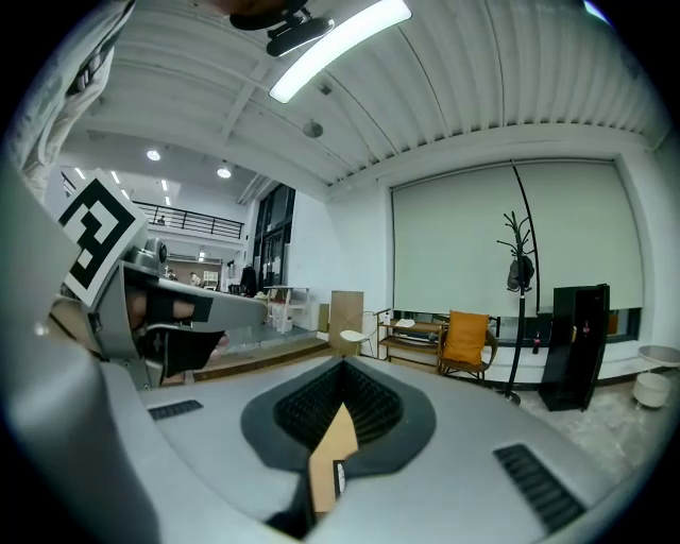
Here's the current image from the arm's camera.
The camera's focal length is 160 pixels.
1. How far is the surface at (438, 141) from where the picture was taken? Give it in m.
About 1.59 metres.
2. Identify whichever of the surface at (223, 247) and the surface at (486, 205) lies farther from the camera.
The surface at (223, 247).
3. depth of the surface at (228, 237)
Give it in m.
About 6.53 metres.
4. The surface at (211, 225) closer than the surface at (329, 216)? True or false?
False.
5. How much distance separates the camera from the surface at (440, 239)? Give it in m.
About 1.86 metres.
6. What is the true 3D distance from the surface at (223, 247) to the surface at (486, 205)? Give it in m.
About 8.79 metres.
